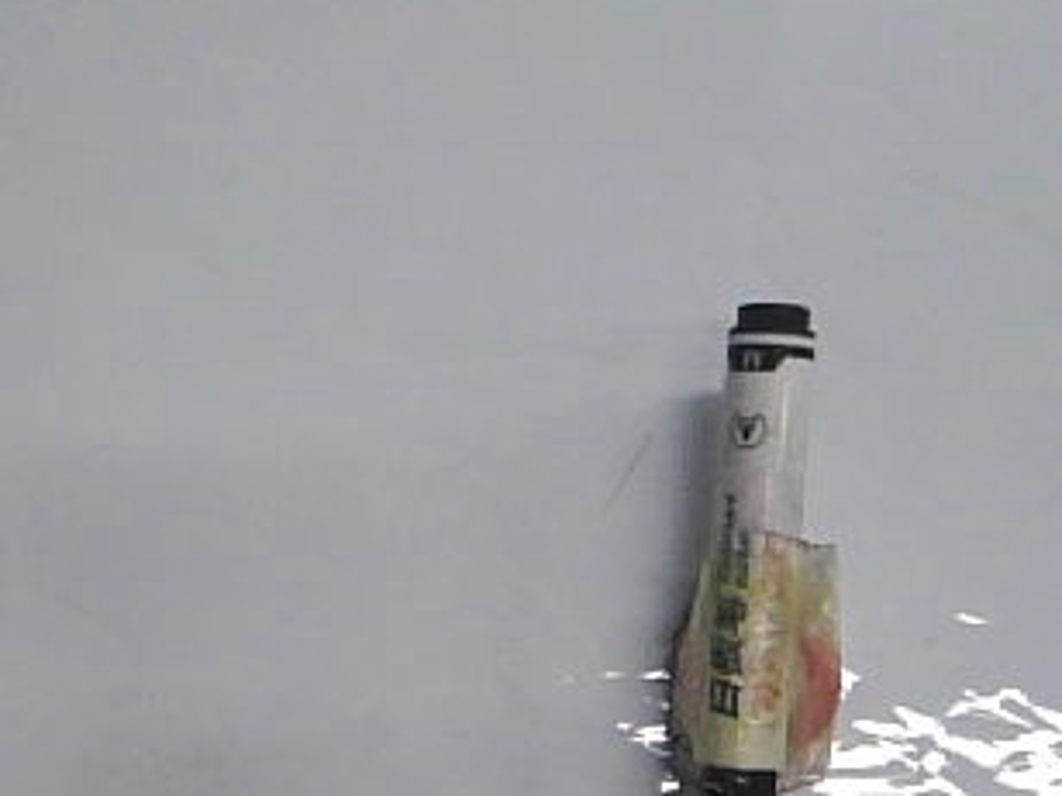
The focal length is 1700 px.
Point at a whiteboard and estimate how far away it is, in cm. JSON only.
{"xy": [56, 384], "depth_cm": 31.5}
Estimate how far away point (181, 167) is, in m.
0.31
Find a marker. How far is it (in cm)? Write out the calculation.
Pixel: (739, 746)
Edges: (704, 692), (786, 698)
Span in the image = √((786 - 704)² + (698 - 692)²) = 82 px
Actual span ≈ 1.4 cm
Depth = focal length × actual span / span in the image = 1700 × 1.4 / 82 = 29.0 cm
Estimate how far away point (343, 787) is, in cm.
31.5
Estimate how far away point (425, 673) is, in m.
0.32
